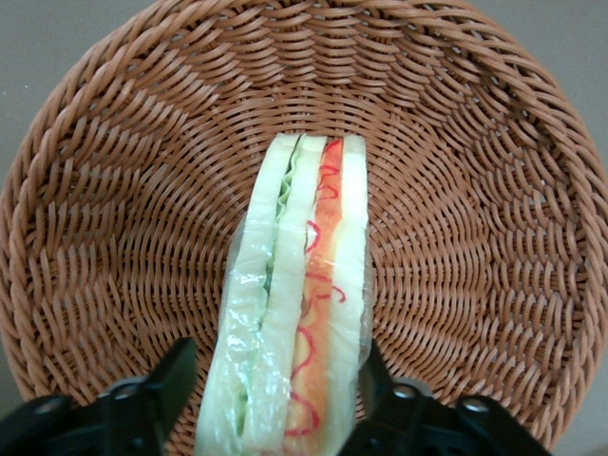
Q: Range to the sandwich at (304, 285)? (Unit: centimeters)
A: 13.6
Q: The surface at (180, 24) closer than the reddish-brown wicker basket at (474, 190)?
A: Yes.
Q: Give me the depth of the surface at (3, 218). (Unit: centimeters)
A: 16.2
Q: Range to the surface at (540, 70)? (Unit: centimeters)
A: 15.8
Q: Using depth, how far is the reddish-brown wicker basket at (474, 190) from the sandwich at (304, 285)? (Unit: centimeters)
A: 13.1
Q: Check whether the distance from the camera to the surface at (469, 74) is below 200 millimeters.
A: Yes.
